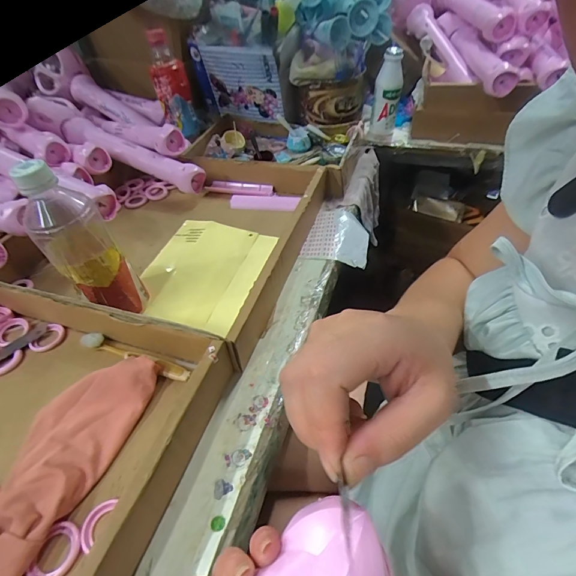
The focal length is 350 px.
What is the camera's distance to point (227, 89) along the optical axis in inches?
27.72

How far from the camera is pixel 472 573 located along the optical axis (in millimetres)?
179

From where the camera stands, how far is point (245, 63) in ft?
2.16

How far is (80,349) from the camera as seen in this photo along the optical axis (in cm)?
38.5

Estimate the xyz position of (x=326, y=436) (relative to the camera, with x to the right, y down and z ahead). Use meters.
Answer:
(0.016, 0.062, 0.147)

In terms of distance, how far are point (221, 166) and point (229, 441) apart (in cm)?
44.8

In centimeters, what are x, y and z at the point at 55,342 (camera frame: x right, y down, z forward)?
(-26.2, 6.1, 39.8)

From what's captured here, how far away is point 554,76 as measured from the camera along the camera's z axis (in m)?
0.55

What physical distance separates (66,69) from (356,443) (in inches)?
33.72

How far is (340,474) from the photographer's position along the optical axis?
145 millimetres

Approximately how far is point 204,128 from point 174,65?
12.6cm

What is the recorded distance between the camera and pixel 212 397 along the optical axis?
323 mm

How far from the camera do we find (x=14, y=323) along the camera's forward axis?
417 mm

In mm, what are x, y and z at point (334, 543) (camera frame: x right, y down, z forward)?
(19, 102, 141)

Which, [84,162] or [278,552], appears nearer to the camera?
[278,552]

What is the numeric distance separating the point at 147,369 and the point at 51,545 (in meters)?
0.14

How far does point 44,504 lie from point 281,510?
0.781 feet

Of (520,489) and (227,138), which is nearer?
(520,489)

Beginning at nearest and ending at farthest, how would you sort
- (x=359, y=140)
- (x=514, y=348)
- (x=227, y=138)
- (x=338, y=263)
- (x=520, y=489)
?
(x=520, y=489)
(x=514, y=348)
(x=338, y=263)
(x=359, y=140)
(x=227, y=138)

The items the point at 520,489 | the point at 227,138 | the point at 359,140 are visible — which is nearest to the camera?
the point at 520,489

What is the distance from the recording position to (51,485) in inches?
11.09

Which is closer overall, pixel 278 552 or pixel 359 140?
pixel 278 552

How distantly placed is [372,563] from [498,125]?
2.430 ft
